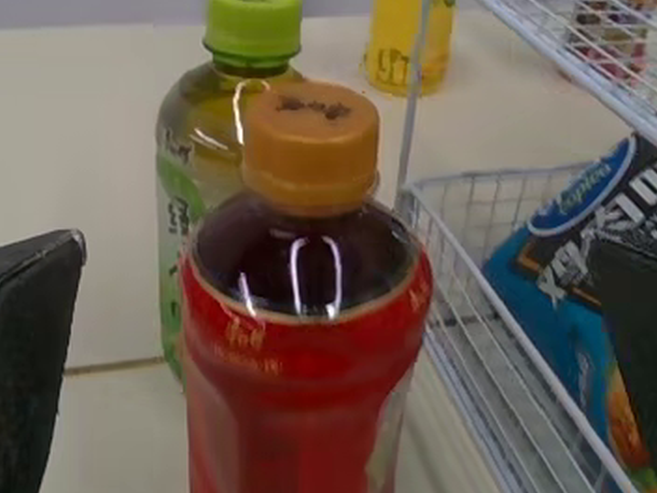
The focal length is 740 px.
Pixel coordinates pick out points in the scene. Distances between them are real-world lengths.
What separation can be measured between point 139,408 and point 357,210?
0.529 feet

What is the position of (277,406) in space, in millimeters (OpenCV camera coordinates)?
(-12, 37, 175)

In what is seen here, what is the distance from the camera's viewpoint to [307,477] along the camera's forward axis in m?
0.193

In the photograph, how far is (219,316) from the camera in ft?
0.550

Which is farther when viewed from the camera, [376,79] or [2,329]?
[376,79]

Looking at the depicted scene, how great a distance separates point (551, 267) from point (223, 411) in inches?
5.67

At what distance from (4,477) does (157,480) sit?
208 millimetres

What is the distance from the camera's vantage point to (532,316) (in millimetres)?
279

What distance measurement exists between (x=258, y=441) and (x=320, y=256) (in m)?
0.050

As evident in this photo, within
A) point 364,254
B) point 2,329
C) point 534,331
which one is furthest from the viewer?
point 534,331

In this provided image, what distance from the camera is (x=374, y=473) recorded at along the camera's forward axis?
8.15 inches

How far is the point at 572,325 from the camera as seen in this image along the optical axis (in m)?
0.258

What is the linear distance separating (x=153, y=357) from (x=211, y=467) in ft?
0.396

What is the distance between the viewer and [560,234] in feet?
0.906

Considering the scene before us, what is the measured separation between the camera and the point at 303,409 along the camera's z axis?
0.175m

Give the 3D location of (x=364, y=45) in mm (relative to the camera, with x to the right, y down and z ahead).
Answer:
(30, -165, 598)

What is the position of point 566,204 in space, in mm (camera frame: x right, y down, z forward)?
(88, -16, 281)

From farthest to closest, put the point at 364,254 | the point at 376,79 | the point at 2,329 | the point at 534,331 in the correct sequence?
the point at 376,79 → the point at 534,331 → the point at 364,254 → the point at 2,329

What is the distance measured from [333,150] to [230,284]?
3.9 cm

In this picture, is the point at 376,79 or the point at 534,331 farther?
the point at 376,79

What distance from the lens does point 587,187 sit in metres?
0.277

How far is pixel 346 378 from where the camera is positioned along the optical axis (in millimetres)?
172
